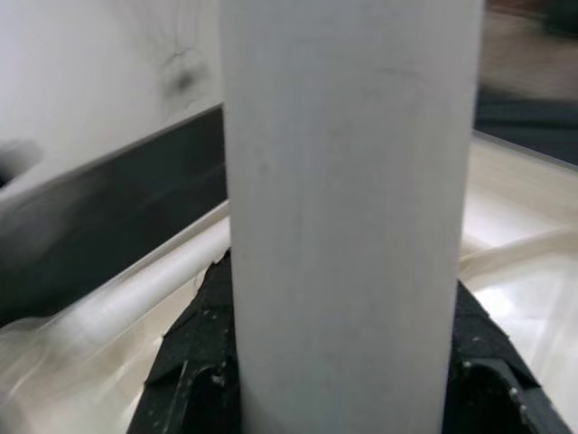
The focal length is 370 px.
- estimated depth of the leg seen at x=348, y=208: 5.2 centimetres.
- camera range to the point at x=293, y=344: 5.5 centimetres.
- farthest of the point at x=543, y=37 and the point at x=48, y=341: The point at x=543, y=37.
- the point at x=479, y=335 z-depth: 6.4 centimetres.
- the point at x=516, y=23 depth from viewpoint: 83.3 centimetres.
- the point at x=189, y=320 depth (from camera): 6.7 centimetres.
